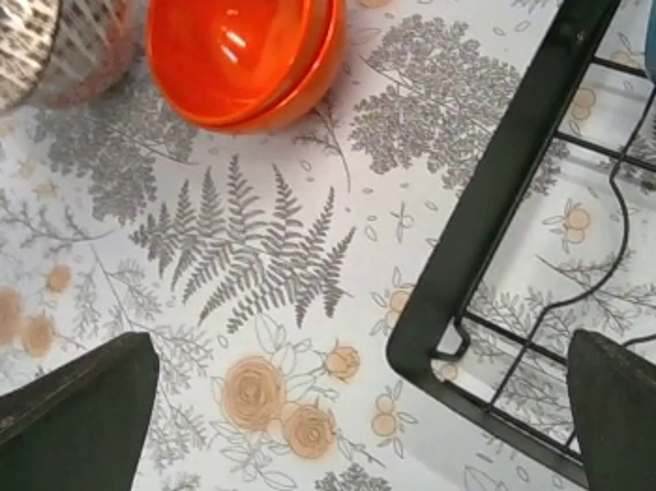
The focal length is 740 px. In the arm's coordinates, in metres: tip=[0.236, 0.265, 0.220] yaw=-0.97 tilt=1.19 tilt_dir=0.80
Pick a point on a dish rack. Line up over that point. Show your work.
Dish rack: at (447, 323)
Spot straight below the gripper: (570, 410)
Gap right in the image ~ -0.044 m
Gap up in the image ~ 0.036 m
Image right, in the arm's axes = (cos(yaw), sin(yaw)) = (cos(-0.97), sin(-0.97)) = (0.565, -0.825)
Image up, in the arm's axes = (-sin(yaw), cos(yaw)) = (0.825, 0.565)
Move = gap right * image right + gap up * image up = -0.044 * (0.565, -0.825) + 0.036 * (0.825, 0.565) = (0.005, 0.057) m
Goal = tip + move = (0.236, 0.265) + (0.005, 0.057) = (0.241, 0.322) m
Length of the move = sqrt(0.005**2 + 0.057**2) = 0.057 m
Already lined up (within 0.02 m)? 0.057 >= 0.02, so no
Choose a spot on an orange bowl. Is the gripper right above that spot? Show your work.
Orange bowl: at (238, 2)
Spot straight below the gripper: (570, 410)
Gap right in the image ~ -0.155 m
Gap up in the image ~ 0.221 m
Image right, in the arm's axes = (cos(yaw), sin(yaw)) = (cos(-0.97), sin(-0.97)) = (0.565, -0.825)
Image up, in the arm's axes = (-sin(yaw), cos(yaw)) = (0.825, 0.565)
Move = gap right * image right + gap up * image up = -0.155 * (0.565, -0.825) + 0.221 * (0.825, 0.565) = (0.095, 0.253) m
Goal = tip + move = (0.236, 0.265) + (0.095, 0.253) = (0.331, 0.518) m
Length of the move = sqrt(0.095**2 + 0.253**2) = 0.270 m
Lined up (within 0.02 m)? 0.270 >= 0.02, so no
